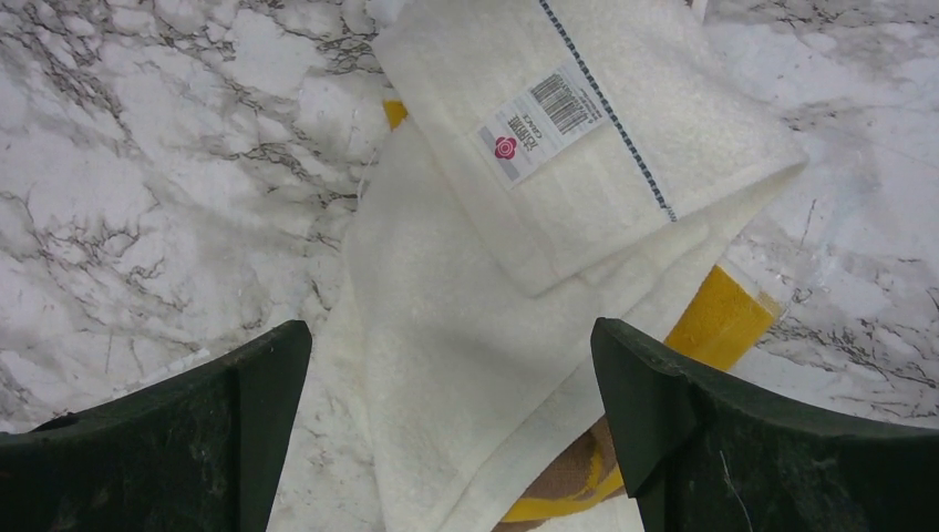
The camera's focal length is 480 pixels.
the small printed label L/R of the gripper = right
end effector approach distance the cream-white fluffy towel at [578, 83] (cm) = 9
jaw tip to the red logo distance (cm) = 8
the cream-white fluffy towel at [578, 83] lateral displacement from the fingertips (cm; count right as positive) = 5
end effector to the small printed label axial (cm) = 8
